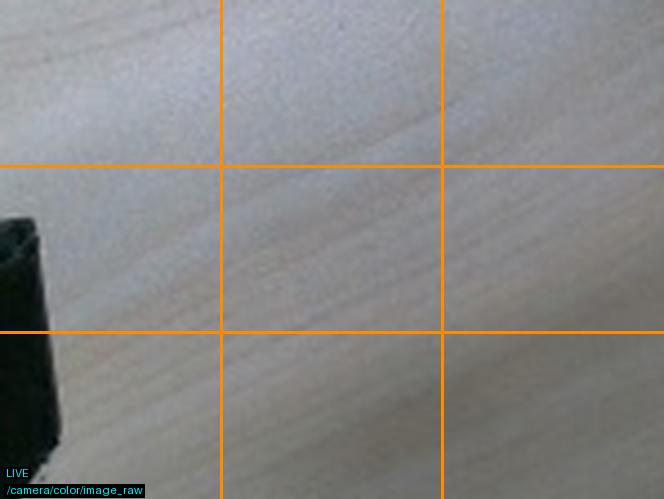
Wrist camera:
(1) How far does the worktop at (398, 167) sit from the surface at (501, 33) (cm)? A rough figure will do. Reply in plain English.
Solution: ~2 cm
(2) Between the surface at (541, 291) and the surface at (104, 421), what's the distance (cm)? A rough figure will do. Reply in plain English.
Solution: I get 6 cm.
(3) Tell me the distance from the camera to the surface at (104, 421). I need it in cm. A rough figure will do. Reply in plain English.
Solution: The surface at (104, 421) sits about 14 cm away.
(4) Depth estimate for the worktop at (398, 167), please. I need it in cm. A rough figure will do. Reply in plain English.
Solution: That's 13 cm.
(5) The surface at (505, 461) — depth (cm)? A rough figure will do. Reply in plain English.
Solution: Approximately 13 cm.
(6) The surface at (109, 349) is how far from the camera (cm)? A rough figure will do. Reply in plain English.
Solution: The surface at (109, 349) sits about 14 cm away.
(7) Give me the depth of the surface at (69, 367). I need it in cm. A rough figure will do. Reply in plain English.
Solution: Depth: 14 cm.
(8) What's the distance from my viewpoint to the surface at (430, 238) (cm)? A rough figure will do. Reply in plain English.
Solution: About 13 cm from the camera.
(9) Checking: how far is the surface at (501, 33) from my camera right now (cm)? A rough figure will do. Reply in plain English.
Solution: Depth: 13 cm.
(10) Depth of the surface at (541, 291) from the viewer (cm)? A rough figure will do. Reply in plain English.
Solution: I'd estimate 13 cm.
